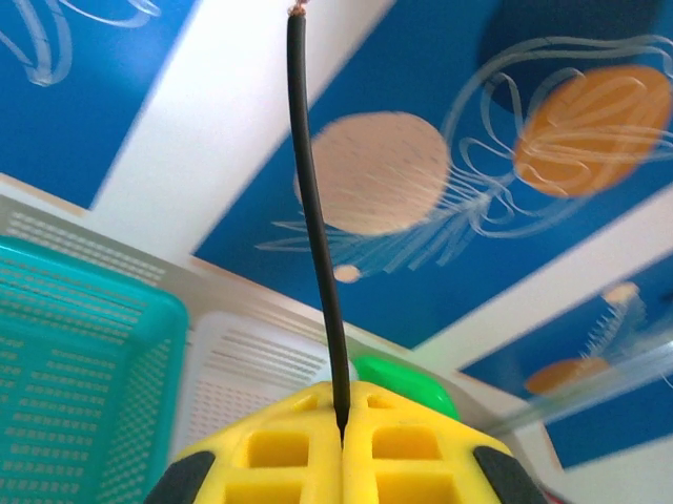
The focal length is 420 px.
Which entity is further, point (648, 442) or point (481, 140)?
point (648, 442)

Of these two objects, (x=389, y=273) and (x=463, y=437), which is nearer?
(x=463, y=437)

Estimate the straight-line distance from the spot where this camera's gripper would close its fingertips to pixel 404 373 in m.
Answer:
0.67

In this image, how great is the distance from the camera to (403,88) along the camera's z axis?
0.40m

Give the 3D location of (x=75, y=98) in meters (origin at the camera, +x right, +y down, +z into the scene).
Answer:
(-0.243, -0.142, 0.380)

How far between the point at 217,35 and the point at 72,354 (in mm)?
395

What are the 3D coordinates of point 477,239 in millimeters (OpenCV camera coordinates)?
(186, -15, 547)

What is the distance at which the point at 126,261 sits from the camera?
0.53 metres

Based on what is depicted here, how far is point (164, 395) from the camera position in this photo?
42.7cm

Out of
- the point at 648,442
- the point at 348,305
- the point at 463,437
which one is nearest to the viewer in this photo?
the point at 463,437

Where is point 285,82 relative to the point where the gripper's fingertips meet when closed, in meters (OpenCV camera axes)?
(-0.050, -0.193, 0.291)

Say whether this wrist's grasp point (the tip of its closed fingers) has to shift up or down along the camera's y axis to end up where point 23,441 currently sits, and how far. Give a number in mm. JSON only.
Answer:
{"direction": "down", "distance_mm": 155}

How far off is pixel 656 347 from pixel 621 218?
0.39 m

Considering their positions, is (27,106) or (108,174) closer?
(27,106)

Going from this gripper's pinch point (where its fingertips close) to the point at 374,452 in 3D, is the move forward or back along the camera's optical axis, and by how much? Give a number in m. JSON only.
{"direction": "back", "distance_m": 0.022}

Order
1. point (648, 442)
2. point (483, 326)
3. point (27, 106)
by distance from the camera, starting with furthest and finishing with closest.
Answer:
point (648, 442) → point (483, 326) → point (27, 106)

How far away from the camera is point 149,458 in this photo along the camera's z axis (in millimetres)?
388

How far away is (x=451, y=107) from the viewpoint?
0.41 m

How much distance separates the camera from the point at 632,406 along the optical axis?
0.79 metres

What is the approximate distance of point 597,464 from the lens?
79.4 cm

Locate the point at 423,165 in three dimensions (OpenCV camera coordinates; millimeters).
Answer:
(96, -96, 460)

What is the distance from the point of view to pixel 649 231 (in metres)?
0.56

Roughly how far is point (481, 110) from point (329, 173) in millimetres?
170

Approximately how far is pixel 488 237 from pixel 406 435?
51.1cm

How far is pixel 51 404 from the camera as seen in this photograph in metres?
0.44

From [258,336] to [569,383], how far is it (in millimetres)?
683

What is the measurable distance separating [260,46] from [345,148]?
5.10 inches
